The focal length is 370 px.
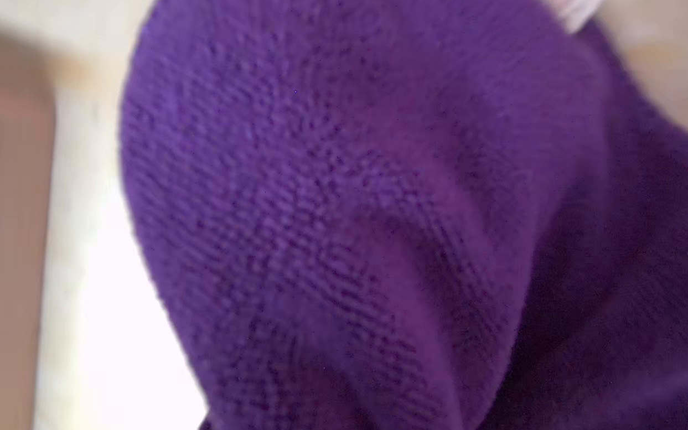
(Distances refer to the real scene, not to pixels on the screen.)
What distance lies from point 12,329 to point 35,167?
0.043m

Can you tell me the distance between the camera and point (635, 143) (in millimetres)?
83

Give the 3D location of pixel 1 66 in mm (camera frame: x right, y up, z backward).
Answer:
(-83, 33, -107)

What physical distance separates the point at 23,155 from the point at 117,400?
0.070 metres

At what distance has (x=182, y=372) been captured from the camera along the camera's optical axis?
0.386 ft

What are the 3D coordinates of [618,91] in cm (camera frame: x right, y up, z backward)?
(6.5, 2.7, -8.3)

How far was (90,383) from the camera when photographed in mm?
121

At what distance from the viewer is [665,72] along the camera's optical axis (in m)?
0.093

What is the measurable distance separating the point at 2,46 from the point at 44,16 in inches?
0.51

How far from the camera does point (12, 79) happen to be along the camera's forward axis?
0.108 meters

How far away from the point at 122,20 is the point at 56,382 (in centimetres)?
10.1

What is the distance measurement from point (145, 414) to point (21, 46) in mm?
99

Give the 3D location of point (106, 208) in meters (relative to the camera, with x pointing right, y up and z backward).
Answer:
(-0.064, 0.001, -0.111)

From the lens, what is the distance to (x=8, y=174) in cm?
10.2

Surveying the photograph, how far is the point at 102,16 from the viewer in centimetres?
10.3

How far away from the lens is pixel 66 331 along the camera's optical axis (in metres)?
0.119

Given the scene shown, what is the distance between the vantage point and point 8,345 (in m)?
0.113
